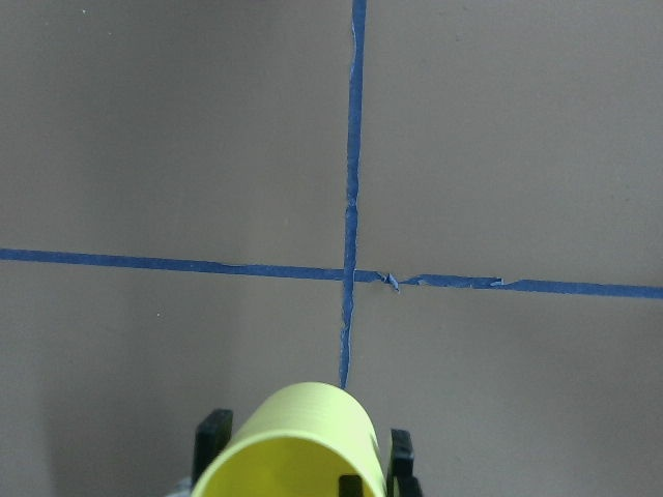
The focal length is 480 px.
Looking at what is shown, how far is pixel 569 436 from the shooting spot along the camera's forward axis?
417mm

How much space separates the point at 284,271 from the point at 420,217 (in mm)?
121

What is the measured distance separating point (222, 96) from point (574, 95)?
0.27 metres

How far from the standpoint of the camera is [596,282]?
388 millimetres

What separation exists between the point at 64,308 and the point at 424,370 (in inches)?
12.70

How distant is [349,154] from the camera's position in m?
0.38

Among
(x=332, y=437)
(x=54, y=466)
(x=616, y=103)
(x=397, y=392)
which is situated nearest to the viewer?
(x=332, y=437)

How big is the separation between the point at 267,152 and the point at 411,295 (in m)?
0.17

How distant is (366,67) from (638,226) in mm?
247

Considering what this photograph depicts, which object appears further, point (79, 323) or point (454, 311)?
point (79, 323)

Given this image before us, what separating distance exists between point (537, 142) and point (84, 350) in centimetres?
42.6

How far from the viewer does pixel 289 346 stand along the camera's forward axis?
41.9 cm

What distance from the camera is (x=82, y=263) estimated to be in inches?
16.40

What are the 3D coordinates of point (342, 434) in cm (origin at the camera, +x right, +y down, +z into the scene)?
(0.3, 6.4, 16.3)

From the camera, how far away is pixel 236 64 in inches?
14.69

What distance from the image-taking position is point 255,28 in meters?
0.37

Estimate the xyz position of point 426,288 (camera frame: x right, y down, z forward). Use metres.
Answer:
(0.078, 0.035, 0.399)

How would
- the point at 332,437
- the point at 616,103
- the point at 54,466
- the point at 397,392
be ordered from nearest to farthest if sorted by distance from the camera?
the point at 332,437, the point at 616,103, the point at 397,392, the point at 54,466

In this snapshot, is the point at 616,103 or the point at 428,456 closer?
the point at 616,103

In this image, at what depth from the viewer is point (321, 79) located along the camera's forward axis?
37.1 cm

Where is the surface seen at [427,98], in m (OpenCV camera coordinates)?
(0.073, -0.114, 0.368)

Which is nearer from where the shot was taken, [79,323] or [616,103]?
[616,103]

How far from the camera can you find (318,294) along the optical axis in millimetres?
407
